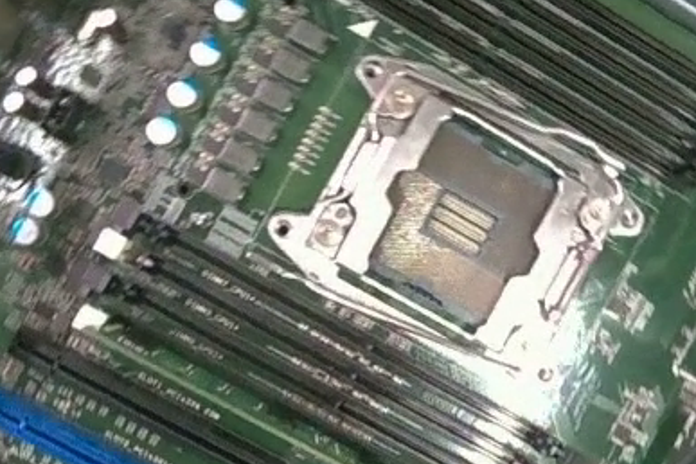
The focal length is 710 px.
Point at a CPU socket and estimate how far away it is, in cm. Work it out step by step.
Position in the image: (459, 223)
Endpoints: (408, 328), (507, 110)
Size in pixels = sqrt((507 - 408)^2 + (328 - 110)^2) = 239 px
True size: about 7.4 cm
Distance = focal length * true size / size in pixels = 710 * 7.4 / 239 = 22.0 cm
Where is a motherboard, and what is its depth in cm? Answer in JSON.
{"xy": [319, 187], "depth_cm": 21.9}
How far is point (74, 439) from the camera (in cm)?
20.8
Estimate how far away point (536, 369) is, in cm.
22.4
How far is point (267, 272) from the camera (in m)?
0.219
